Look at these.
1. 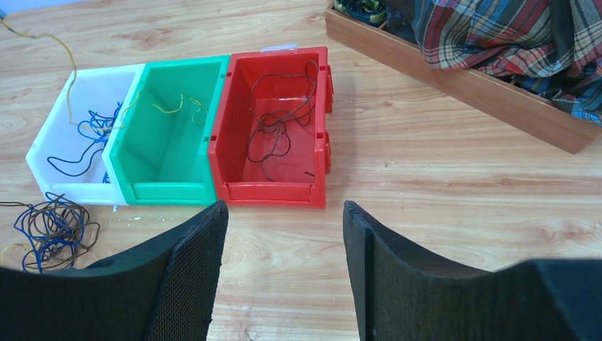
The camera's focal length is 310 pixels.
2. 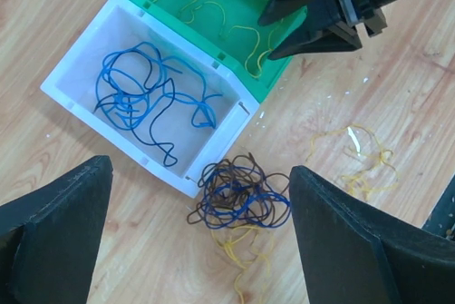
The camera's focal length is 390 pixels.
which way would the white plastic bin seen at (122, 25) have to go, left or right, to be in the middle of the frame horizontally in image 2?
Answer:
right
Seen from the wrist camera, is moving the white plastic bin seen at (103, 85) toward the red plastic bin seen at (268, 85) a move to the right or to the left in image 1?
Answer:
right
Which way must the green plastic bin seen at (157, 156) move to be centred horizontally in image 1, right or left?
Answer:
right
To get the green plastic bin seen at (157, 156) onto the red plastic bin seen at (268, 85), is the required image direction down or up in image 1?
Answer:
up
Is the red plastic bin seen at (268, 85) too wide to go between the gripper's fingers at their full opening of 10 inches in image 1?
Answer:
No.
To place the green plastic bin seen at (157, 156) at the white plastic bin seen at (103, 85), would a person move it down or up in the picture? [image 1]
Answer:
up
